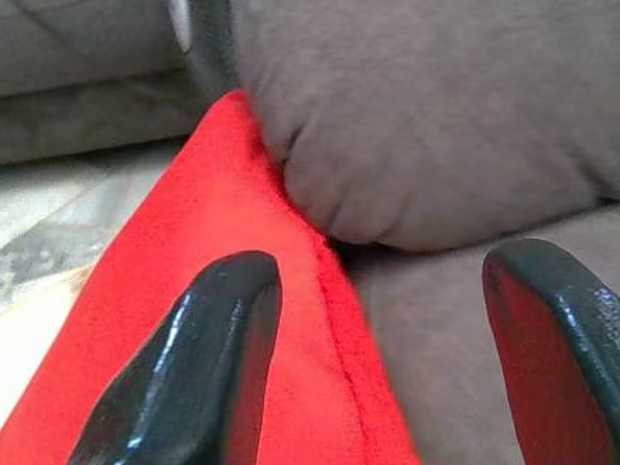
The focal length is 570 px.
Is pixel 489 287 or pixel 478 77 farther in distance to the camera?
pixel 478 77

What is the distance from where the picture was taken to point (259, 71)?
28.6 centimetres

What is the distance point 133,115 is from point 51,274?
27.2 centimetres

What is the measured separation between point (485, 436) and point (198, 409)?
18.3 centimetres

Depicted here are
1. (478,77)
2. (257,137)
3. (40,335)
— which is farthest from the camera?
(40,335)

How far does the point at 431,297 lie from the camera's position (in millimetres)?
270

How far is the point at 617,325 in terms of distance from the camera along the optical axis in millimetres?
69

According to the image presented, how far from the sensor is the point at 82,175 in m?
1.03

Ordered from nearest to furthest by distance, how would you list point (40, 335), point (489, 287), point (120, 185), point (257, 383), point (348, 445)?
point (257, 383)
point (489, 287)
point (348, 445)
point (40, 335)
point (120, 185)

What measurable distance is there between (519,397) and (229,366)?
0.05m

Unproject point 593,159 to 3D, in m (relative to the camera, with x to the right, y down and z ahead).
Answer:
(0.137, -0.036, 0.268)

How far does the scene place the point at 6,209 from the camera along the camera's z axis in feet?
3.22

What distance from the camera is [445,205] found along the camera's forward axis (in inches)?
10.51

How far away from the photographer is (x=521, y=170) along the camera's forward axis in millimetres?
264

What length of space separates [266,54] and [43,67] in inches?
25.92

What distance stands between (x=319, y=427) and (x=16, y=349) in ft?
2.31

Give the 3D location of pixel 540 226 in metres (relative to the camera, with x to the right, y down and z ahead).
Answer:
(0.117, -0.003, 0.285)

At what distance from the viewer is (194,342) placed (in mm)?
70

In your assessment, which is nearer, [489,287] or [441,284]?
[489,287]

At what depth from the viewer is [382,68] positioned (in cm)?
25.3

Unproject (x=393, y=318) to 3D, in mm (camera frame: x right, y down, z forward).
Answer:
(39, 40, 268)

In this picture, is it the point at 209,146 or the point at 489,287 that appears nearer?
the point at 489,287

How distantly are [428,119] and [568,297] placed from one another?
0.622 ft
